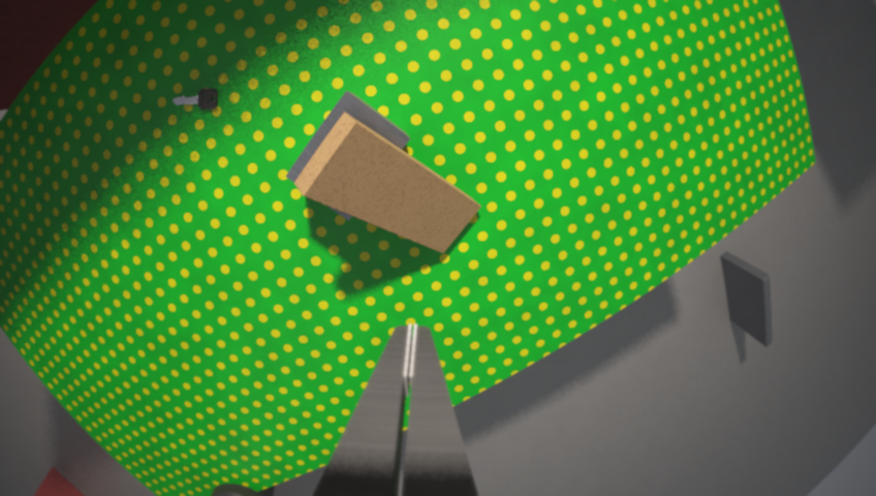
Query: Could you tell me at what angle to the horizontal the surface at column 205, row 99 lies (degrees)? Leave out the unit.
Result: 0
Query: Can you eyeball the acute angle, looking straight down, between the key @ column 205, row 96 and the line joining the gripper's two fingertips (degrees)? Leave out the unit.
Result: 5
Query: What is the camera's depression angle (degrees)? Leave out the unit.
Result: 69
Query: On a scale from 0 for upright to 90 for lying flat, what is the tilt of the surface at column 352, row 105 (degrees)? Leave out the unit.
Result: 90
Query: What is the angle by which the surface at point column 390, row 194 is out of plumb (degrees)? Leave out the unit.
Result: 51
